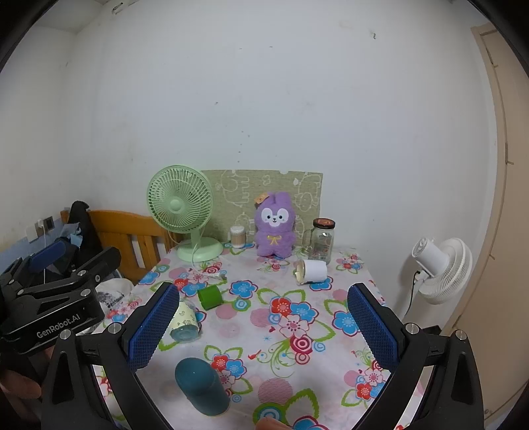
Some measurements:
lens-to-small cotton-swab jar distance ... 75.0 cm.
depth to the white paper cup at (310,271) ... 52.3 cm.
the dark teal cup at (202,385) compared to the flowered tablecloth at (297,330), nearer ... The dark teal cup.
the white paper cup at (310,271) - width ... 6.3 cm.
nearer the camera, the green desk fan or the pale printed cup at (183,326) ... The pale printed cup.
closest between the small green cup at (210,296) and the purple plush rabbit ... The small green cup.
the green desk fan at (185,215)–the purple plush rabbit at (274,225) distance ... 28.4 cm.
